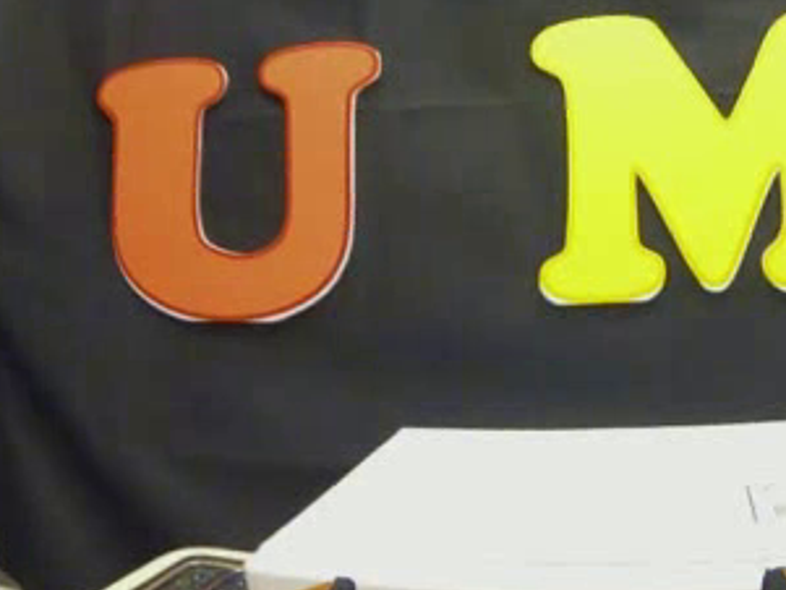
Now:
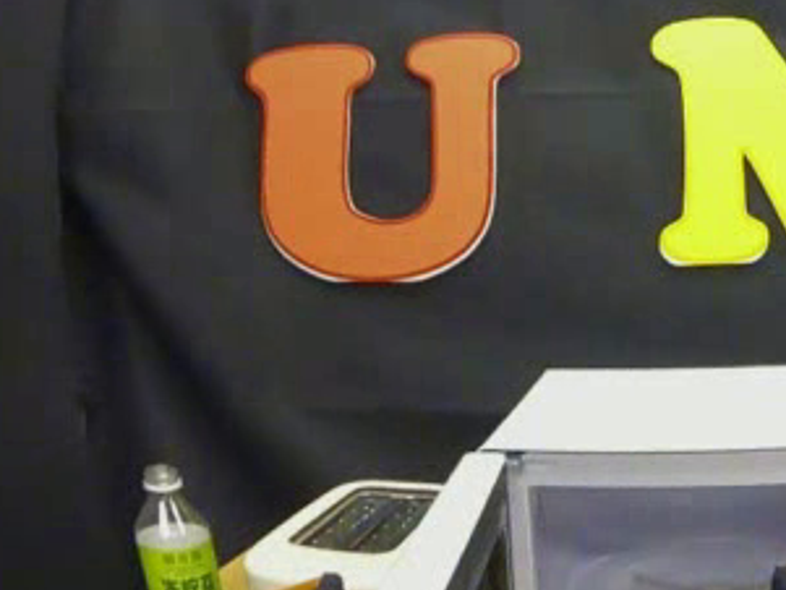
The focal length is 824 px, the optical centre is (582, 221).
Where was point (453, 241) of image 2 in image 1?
[309, 276]
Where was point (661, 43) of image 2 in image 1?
[544, 47]
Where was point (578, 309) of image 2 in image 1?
[451, 353]
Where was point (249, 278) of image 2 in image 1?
[101, 316]
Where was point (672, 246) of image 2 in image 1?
[554, 282]
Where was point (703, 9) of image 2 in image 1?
[593, 7]
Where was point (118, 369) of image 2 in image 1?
out of view
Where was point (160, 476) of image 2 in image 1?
out of view
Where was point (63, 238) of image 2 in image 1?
out of view
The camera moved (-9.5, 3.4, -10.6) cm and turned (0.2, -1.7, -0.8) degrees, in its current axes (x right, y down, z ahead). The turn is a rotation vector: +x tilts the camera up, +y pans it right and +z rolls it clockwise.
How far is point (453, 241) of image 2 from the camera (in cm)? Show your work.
In image 1: (309, 276)
Lens distortion: too large to triangulate
Estimated depth ≈ 82.9 cm
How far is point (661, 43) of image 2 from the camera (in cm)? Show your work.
In image 1: (544, 47)
Lens distortion: too large to triangulate
Estimated depth ≈ 84.0 cm
